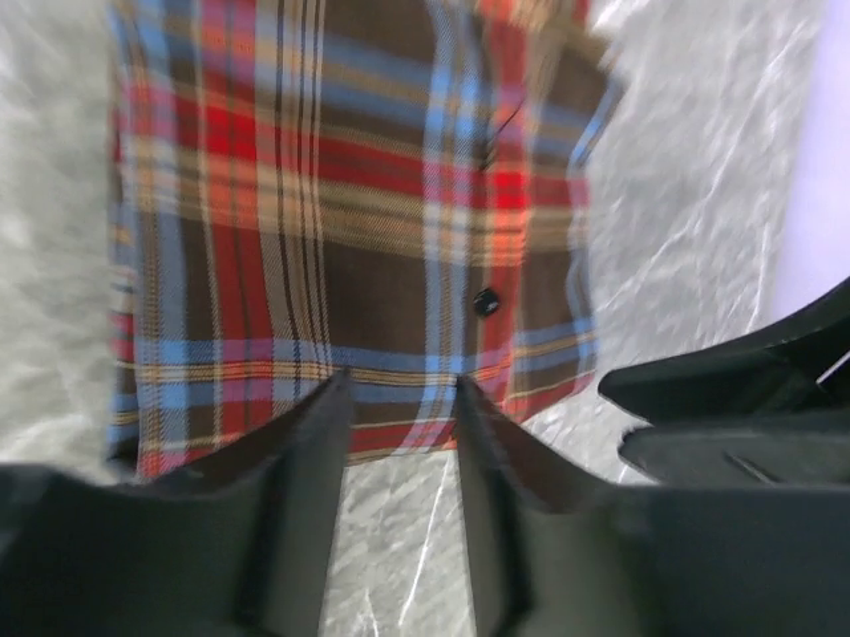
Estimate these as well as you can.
Taking the dark button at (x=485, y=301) as the reference point, is the shirt at (x=349, y=182) to the right or to the left in the picture?
(A) right
(B) left
B
If the robot picked up the dark button and carried it over to the shirt at (x=349, y=182), would it move up or down in the image?
(A) up
(B) down
A
